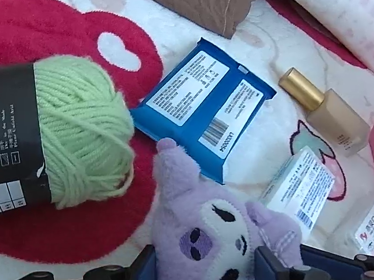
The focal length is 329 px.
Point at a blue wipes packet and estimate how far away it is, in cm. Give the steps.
Pixel: (206, 105)
Edge pixels: (163, 78), (244, 133)
Apparent span = sqrt((244 - 163)^2 + (133 - 78)^2) = 98 px
Actual span: about 7.4 cm
Distance = focal length * actual span / apparent span = 329 * 7.4 / 98 = 24.8 cm
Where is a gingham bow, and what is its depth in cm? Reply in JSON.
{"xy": [287, 241], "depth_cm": 17.6}
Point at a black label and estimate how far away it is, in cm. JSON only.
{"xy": [26, 140], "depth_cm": 12.2}
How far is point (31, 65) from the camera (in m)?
0.136
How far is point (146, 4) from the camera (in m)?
0.278
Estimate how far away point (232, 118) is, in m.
0.242
